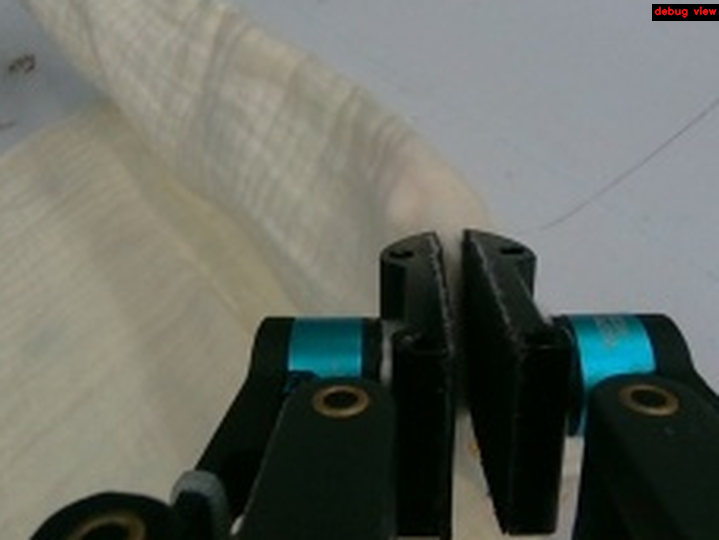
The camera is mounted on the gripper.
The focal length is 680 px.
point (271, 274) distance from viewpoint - 238 millimetres
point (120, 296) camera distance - 251 millimetres
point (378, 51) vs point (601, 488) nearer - point (601, 488)
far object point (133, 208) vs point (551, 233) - point (133, 208)
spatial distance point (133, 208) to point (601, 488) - 244 millimetres
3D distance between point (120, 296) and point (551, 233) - 153 millimetres
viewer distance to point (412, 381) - 78 millimetres
